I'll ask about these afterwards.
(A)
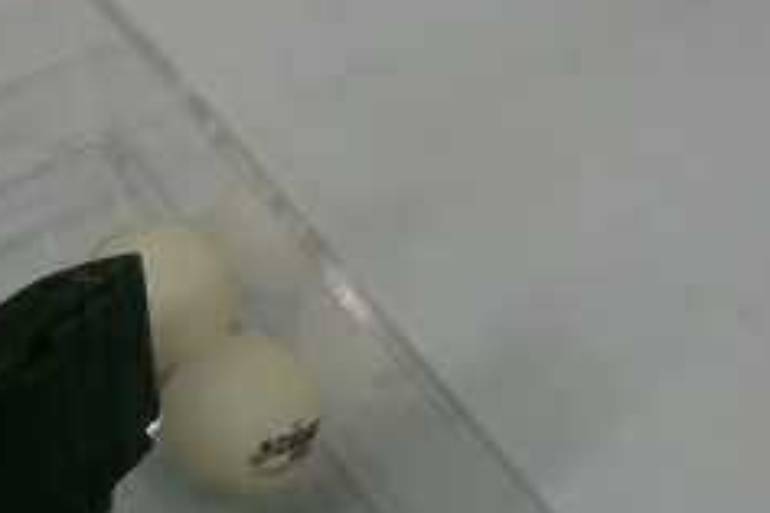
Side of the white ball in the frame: left.
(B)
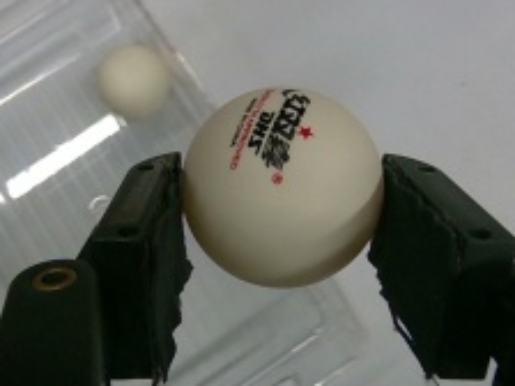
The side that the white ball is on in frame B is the left.
